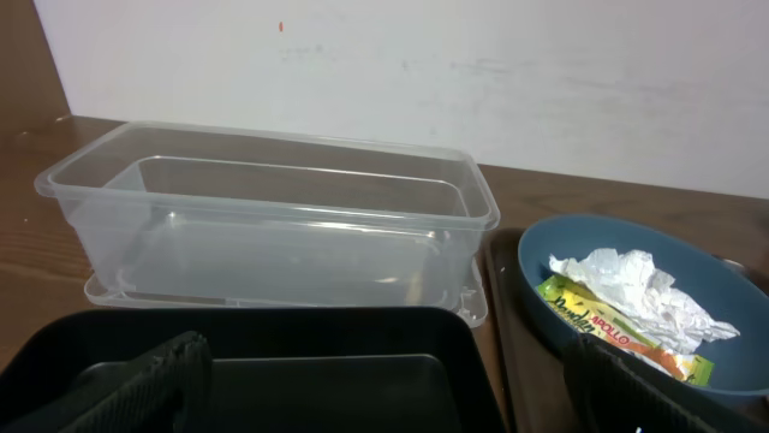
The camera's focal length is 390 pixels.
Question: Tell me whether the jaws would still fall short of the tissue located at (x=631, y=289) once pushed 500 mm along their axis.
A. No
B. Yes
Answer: A. No

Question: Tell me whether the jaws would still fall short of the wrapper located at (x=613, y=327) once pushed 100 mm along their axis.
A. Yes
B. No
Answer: A. Yes

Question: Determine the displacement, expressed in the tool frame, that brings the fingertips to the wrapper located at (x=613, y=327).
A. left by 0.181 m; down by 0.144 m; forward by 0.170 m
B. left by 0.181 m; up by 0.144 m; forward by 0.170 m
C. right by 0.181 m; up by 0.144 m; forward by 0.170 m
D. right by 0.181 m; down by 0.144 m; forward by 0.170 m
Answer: D. right by 0.181 m; down by 0.144 m; forward by 0.170 m

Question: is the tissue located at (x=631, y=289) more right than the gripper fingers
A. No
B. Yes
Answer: B. Yes

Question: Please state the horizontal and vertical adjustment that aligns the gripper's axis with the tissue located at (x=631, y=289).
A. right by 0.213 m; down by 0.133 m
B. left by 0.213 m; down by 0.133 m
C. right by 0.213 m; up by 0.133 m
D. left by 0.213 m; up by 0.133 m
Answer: A. right by 0.213 m; down by 0.133 m

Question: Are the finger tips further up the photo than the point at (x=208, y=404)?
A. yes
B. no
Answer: A. yes

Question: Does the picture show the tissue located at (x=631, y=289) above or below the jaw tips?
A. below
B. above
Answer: B. above

